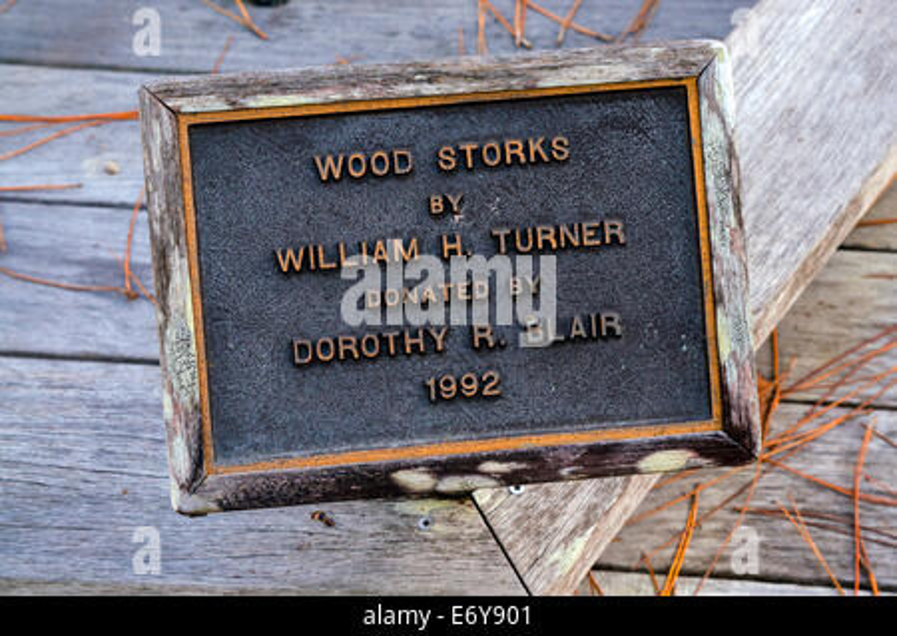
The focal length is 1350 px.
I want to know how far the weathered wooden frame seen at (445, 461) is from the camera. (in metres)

0.824

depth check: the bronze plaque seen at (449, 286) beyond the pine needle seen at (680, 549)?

Nope

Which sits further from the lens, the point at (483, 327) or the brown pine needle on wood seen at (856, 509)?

brown pine needle on wood seen at (856, 509)

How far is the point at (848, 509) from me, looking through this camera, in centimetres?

100.7

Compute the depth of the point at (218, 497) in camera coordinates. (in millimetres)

819

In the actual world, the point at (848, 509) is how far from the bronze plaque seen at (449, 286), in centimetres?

38.7

